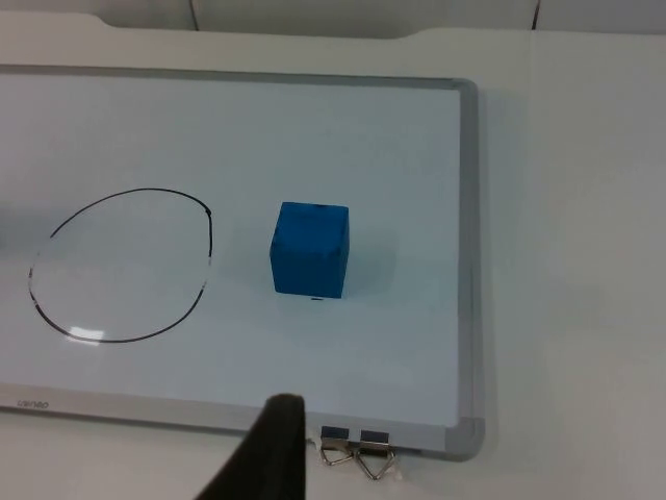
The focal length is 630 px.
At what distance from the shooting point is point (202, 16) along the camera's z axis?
2.560ft

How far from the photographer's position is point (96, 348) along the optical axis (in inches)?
18.23

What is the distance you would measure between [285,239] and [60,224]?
22.0cm

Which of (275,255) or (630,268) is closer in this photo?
(275,255)

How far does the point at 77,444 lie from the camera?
42.1 centimetres

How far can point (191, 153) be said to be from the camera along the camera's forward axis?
59.5 centimetres

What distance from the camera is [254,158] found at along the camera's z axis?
58.7 centimetres

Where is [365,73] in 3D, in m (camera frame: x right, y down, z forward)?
(0.036, -0.207, 0.677)

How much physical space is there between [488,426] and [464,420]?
17 millimetres

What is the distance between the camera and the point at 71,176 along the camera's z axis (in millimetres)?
583

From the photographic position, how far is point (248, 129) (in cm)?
61.4

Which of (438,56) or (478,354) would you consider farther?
(438,56)

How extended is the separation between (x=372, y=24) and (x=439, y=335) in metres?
0.449

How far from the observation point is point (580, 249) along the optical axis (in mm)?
507

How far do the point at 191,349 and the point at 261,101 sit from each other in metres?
0.294

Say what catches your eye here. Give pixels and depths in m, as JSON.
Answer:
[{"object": "blue cube", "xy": [309, 251], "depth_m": 0.441}]

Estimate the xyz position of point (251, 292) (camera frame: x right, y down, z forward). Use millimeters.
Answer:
(-62, 19, 488)

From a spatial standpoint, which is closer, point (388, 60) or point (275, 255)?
point (275, 255)
